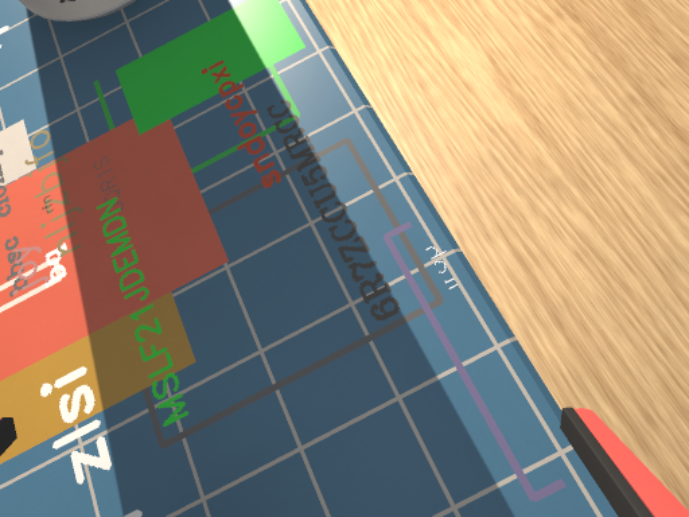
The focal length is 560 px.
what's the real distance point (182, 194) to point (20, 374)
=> approximately 6.5 centimeters
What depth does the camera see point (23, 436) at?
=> approximately 14.4 centimeters
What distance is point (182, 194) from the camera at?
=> approximately 16.1 centimeters
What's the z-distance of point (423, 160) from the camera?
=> approximately 86.6 centimeters
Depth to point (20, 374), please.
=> approximately 15.1 centimeters
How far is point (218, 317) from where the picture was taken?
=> approximately 14.5 centimeters
